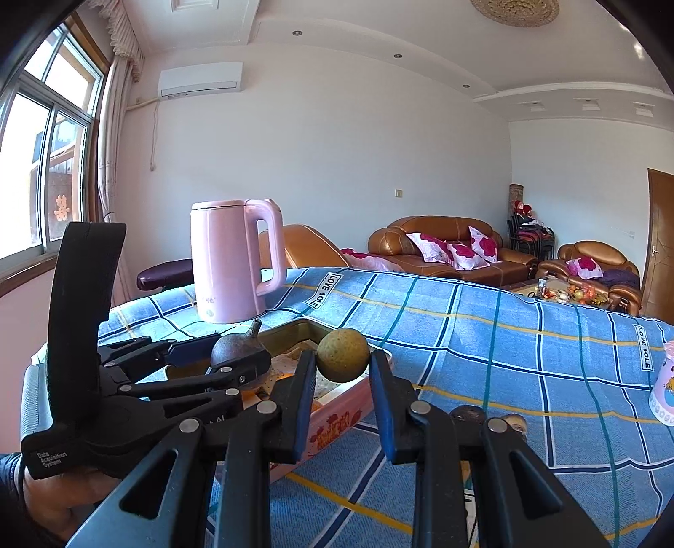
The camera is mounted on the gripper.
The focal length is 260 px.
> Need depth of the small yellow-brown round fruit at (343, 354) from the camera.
The range from the camera to the small yellow-brown round fruit at (343, 354) is 11 centimeters.
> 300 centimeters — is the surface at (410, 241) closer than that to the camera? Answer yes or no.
yes
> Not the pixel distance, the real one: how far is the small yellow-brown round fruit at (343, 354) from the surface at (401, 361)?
In the real scene, the small yellow-brown round fruit at (343, 354) and the surface at (401, 361) are separated by 22 centimeters, point to point.
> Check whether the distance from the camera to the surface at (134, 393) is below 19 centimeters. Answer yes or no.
yes
